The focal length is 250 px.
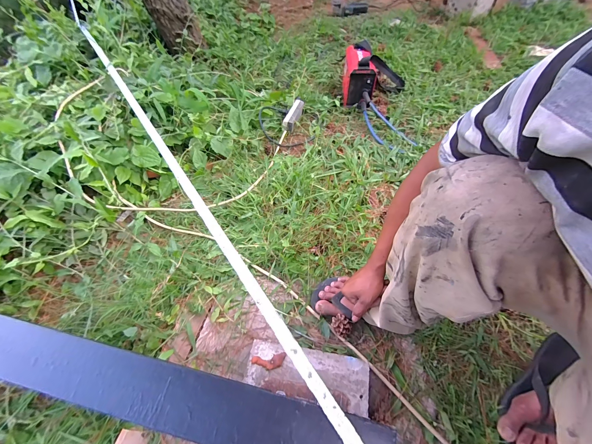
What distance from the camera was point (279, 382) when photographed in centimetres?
50.5

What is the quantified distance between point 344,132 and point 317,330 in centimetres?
80.5

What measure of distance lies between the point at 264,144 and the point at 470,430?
103.1 centimetres

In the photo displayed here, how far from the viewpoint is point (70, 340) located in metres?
0.402

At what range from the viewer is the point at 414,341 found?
1.952 ft

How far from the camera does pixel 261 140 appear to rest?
1038 millimetres

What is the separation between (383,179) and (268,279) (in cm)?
51.2

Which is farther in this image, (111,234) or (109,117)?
(109,117)

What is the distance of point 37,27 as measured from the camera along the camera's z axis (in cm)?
119.2

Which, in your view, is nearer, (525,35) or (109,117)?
(109,117)

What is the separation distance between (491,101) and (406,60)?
1401 mm

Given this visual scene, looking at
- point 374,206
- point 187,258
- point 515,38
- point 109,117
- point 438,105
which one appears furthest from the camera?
point 515,38

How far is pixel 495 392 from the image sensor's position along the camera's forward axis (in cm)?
54.2

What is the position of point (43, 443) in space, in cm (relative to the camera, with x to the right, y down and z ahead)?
(-46.9, 41.0, 47.1)

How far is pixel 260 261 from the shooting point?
2.366 ft

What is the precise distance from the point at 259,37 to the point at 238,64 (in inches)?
16.83

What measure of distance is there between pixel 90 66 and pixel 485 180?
5.255 feet

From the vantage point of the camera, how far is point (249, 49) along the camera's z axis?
1.670 metres

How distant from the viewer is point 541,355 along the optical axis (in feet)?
1.760

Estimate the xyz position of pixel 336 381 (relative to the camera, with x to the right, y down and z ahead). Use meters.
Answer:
(0.081, 0.318, 0.505)

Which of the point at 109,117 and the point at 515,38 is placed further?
the point at 515,38

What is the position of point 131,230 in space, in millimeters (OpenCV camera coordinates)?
(-476, 26, 734)

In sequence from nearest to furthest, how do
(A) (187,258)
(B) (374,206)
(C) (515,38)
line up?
(A) (187,258), (B) (374,206), (C) (515,38)
